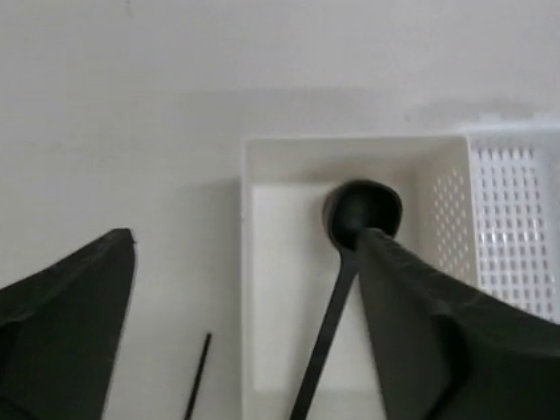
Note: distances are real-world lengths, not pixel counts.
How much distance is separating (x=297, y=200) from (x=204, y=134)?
82mm

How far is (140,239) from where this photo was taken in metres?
0.364

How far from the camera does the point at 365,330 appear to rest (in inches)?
13.96

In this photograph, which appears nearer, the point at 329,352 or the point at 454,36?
the point at 329,352

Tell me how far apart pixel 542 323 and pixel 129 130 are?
1.103 feet

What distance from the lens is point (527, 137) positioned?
34.8 cm

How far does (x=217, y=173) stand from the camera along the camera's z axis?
14.59 inches

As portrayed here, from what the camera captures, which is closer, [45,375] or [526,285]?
[45,375]

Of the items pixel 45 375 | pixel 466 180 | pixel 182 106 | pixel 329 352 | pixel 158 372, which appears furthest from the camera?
pixel 182 106

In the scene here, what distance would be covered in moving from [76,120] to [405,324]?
33.6 cm

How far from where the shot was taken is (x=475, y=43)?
38.5 centimetres

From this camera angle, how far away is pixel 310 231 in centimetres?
36.3

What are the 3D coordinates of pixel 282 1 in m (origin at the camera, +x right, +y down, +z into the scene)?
(0.002, -0.158, 0.387)

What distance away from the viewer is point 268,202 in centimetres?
36.5

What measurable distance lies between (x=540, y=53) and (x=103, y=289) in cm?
37.8

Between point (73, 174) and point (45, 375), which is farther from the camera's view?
point (73, 174)

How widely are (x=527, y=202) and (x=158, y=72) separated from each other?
280 millimetres

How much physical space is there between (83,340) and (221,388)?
0.262 m

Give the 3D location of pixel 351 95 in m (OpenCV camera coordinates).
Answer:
(0.052, -0.084, 0.379)

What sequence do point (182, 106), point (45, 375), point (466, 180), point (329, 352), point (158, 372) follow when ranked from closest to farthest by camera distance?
point (45, 375), point (466, 180), point (329, 352), point (158, 372), point (182, 106)

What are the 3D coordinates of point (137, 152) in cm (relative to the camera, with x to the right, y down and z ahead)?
(-10.3, -4.2, 37.1)

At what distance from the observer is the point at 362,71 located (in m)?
0.381

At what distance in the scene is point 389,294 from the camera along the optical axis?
4.37 inches
